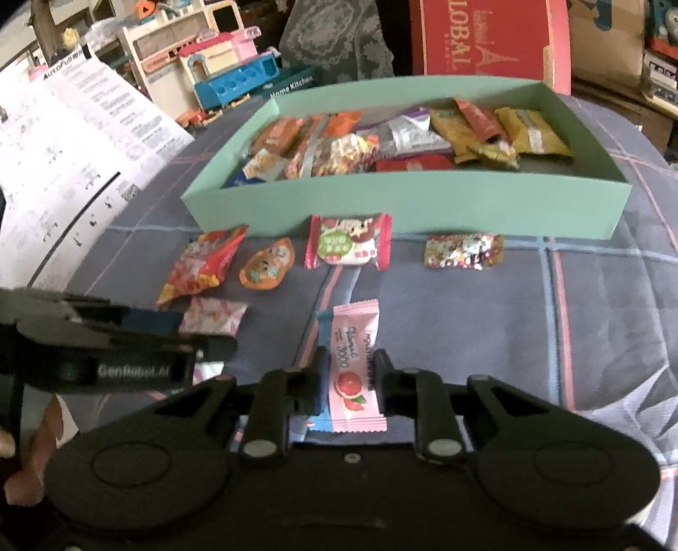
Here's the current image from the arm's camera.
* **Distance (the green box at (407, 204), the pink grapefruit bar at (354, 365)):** 0.13 metres
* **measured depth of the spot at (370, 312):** 0.16 metres
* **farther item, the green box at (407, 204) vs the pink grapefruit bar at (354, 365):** the green box
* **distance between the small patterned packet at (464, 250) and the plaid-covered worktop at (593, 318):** 0.11 metres
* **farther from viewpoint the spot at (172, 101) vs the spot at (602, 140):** the spot at (172, 101)
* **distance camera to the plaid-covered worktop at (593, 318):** 0.16 metres
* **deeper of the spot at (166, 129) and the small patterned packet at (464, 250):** the spot at (166, 129)
